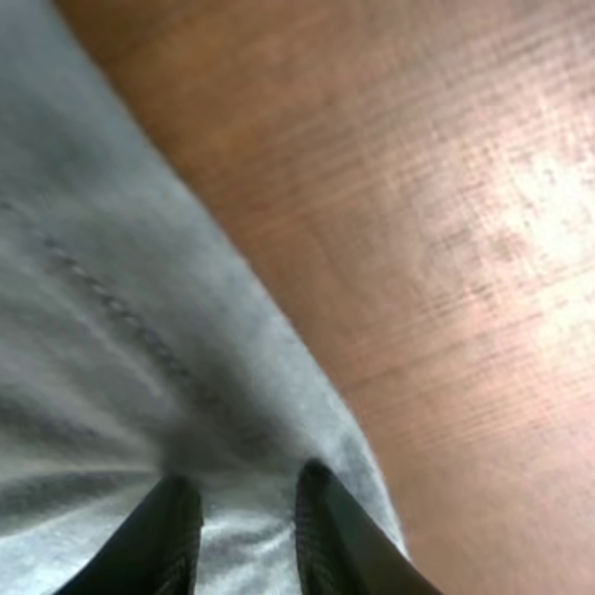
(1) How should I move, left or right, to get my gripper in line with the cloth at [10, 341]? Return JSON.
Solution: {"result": "left"}
